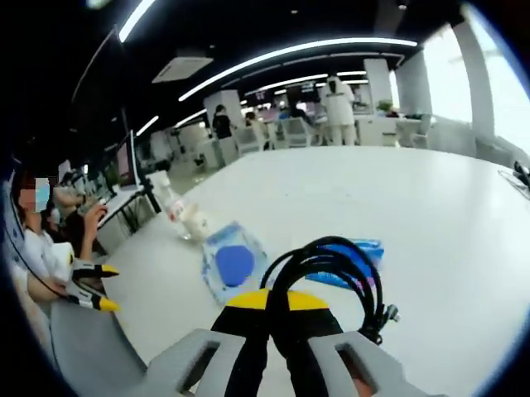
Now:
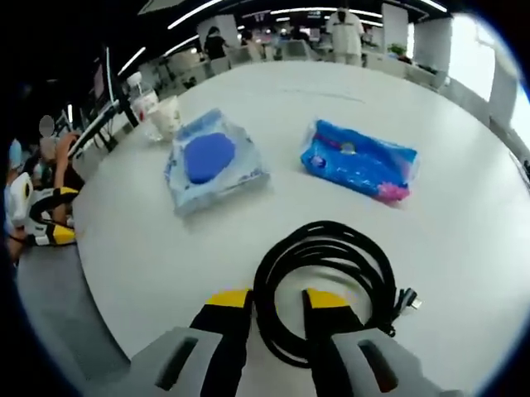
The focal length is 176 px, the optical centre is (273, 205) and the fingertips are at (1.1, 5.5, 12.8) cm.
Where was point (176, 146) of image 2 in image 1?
[207, 251]
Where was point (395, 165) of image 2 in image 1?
[369, 261]
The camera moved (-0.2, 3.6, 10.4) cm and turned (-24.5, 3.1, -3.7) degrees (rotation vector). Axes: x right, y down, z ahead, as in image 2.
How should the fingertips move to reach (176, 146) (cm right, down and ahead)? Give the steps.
Match in image 1: (207, 251)
Lens distortion: too large to triangulate
Depth ≈ 25.5 cm
Right of the camera ≈ -16.5 cm
Down from the camera ≈ -10.1 cm
From the fingertips = (right, down, depth) - fingertips = (-16.5, -10.1, 25.5) - (1.1, 5.5, 12.8) = (-17.6, -15.6, 12.7) cm
Would the fingertips close on that exact spot? no
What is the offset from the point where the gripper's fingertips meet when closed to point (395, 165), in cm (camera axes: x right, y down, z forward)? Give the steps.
Match in image 1: (369, 261)
Lens distortion: too large to triangulate
Depth ≈ 16.0 cm
Right of the camera ≈ 13.8 cm
Down from the camera ≈ -4.7 cm
From the fingertips = (right, down, depth) - fingertips = (13.8, -4.7, 16.0) - (1.1, 5.5, 12.8) = (12.7, -10.2, 3.2) cm
Would the fingertips close on that exact spot? no
